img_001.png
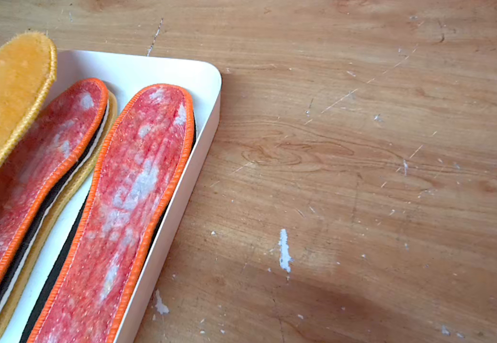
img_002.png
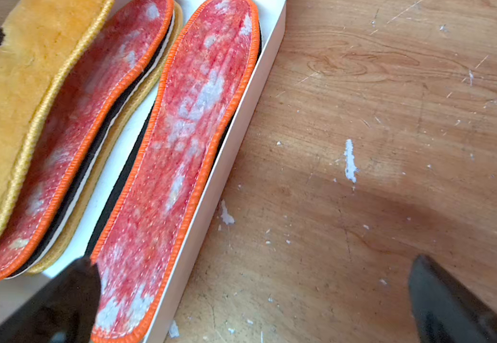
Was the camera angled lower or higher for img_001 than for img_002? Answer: higher
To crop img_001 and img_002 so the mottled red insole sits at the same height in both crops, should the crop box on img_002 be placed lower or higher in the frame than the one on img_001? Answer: higher
